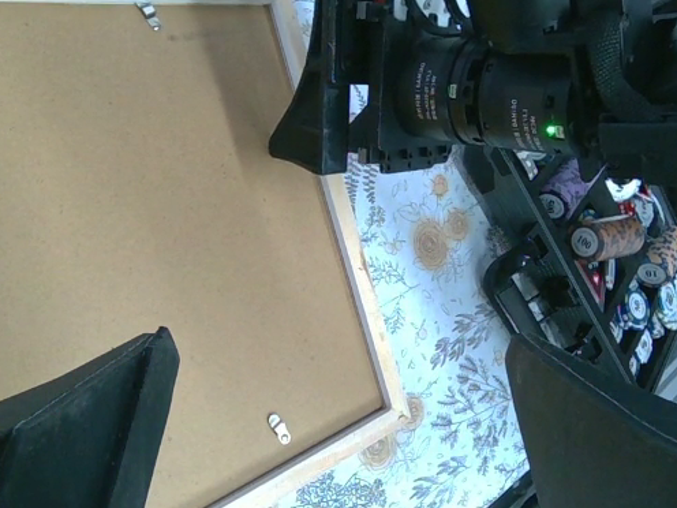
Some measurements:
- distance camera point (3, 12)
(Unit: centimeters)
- 32.6 centimeters
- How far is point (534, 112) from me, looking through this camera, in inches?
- 10.8 inches
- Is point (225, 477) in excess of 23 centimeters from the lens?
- yes
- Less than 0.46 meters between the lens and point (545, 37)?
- yes
